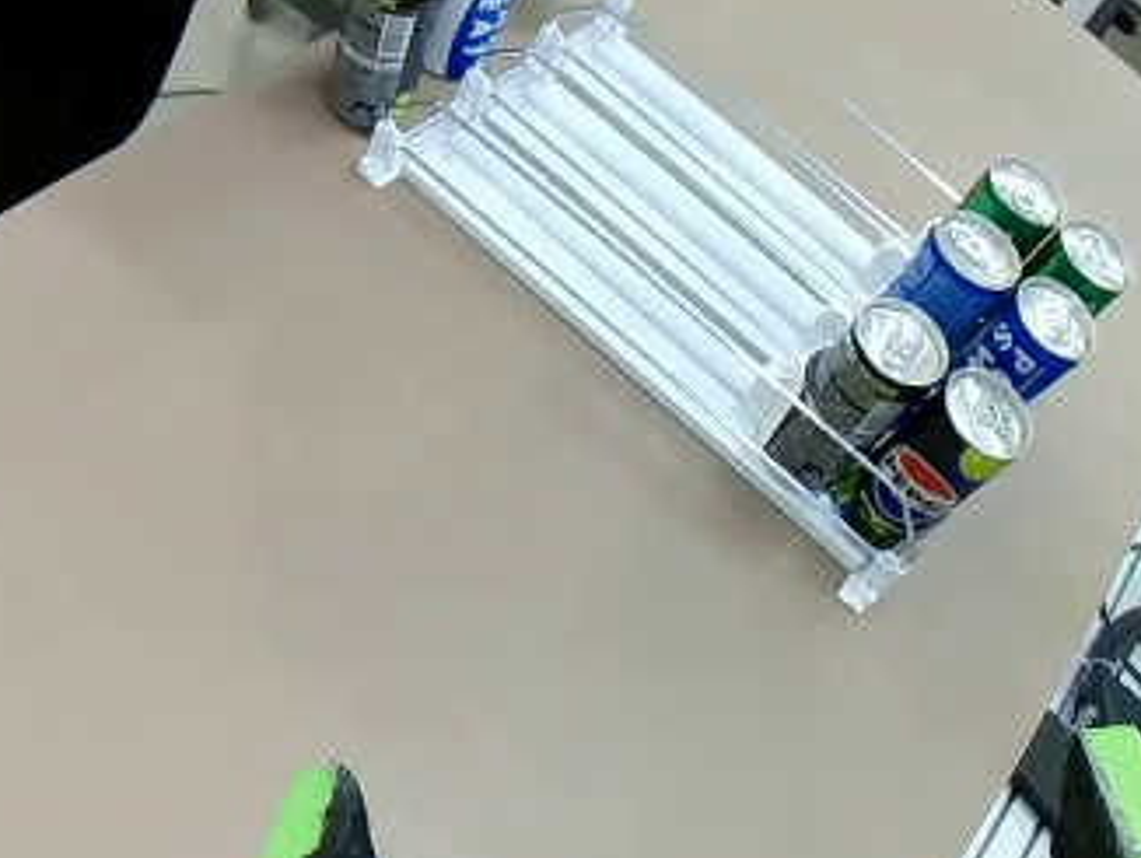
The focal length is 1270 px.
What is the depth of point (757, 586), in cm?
66.3
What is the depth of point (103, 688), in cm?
51.6
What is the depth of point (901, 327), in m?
0.617
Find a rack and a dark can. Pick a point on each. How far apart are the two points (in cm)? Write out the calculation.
Rack: pixel (645, 197), depth ≈ 77.0 cm
Dark can: pixel (880, 369), depth ≈ 60.1 cm
Offset in the image plane ≈ 15.6 cm
Depth offset = 77.0 − 60.1 = 16.9 cm
Straight-line distance = √(offset in the image plane² + depth offset²) = √(15.6² + 16.9²) = 23.0 cm
